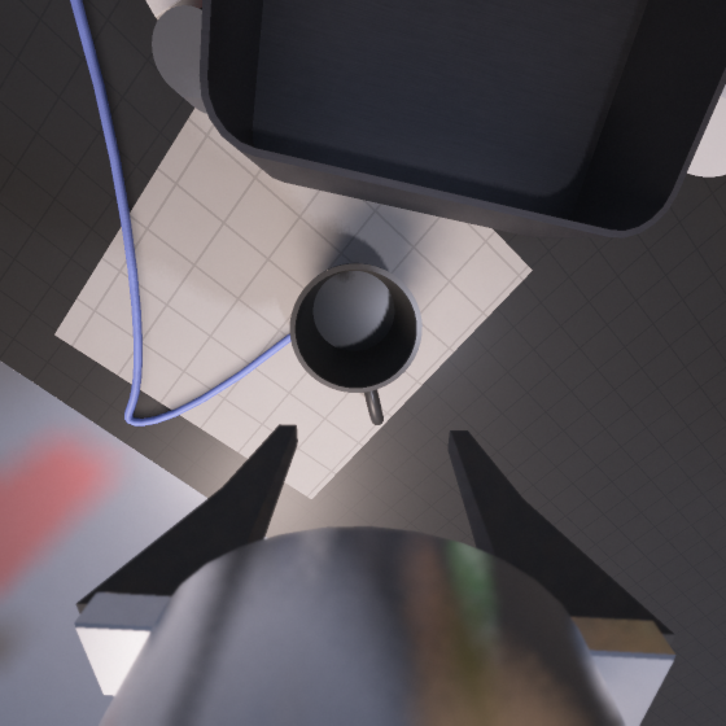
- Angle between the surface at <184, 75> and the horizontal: 0 degrees
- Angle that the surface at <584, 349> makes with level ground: 0 degrees
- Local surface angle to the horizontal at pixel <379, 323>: 0 degrees
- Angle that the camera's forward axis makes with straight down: 19 degrees
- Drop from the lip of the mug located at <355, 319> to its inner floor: 6.3 cm
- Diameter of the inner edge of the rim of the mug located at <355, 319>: 7.7 cm
